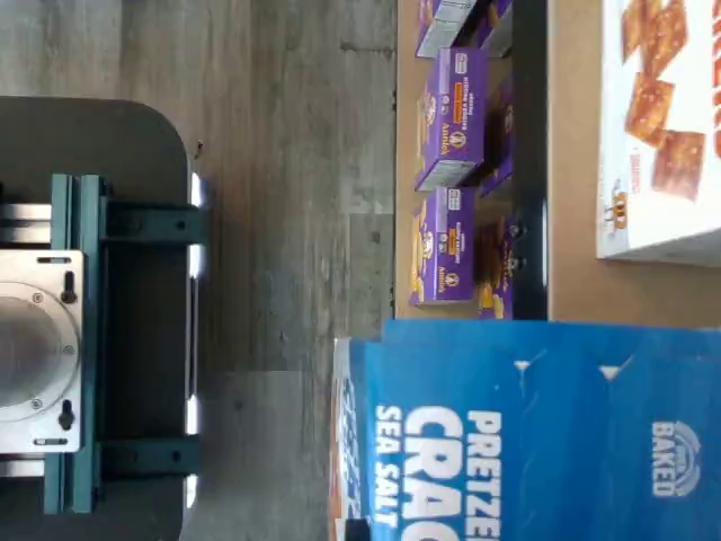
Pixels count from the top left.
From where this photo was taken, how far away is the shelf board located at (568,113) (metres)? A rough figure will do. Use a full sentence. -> The depth of the shelf board located at (568,113) is 0.36 metres.
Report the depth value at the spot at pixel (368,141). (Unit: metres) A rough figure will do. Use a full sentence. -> The spot at pixel (368,141) has a depth from the camera of 1.08 metres.
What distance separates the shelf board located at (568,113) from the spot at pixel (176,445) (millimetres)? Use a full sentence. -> Between the shelf board located at (568,113) and the spot at pixel (176,445), the distance is 506 millimetres.
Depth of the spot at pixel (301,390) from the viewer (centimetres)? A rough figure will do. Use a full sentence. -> The spot at pixel (301,390) lies at roughly 104 centimetres from the camera.
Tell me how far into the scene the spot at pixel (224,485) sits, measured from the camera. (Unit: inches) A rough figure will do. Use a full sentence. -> The distance between the lens and the spot at pixel (224,485) is 40 inches.
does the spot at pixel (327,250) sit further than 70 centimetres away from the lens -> Yep.
